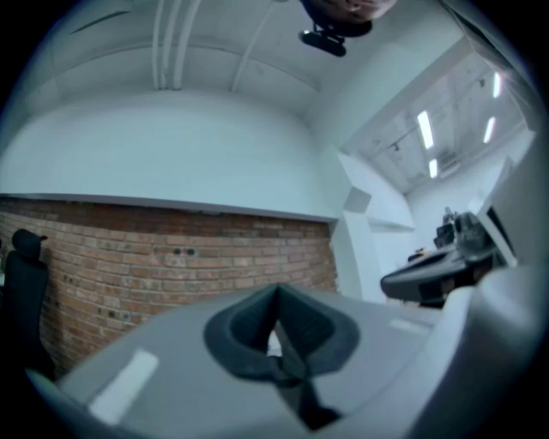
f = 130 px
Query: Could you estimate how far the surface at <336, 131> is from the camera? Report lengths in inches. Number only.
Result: 45.0
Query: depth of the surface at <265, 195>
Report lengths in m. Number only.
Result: 0.766
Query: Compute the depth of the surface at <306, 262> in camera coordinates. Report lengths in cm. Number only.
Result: 87.7
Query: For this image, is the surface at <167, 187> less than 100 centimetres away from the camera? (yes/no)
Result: Yes
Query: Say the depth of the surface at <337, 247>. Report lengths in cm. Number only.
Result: 100.7
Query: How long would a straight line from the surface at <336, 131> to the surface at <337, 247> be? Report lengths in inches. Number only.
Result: 47.3
